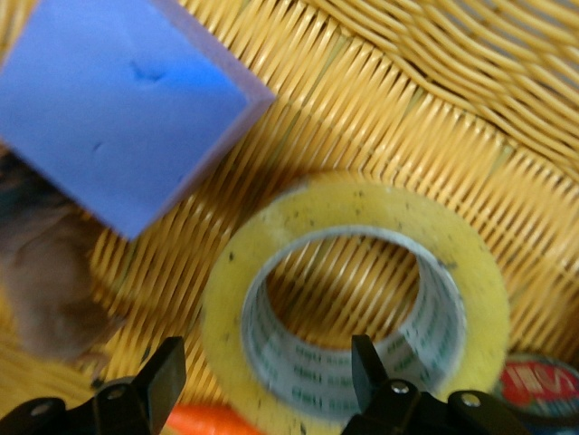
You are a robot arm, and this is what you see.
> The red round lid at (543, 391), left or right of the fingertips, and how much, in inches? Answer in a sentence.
In the left-right direction, the red round lid at (543, 391) is displaced from the claw by 4.7 inches right.
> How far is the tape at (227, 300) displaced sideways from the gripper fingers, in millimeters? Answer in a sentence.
I need to move sideways to line up with the tape at (227, 300), and the move is 13 millimeters left.
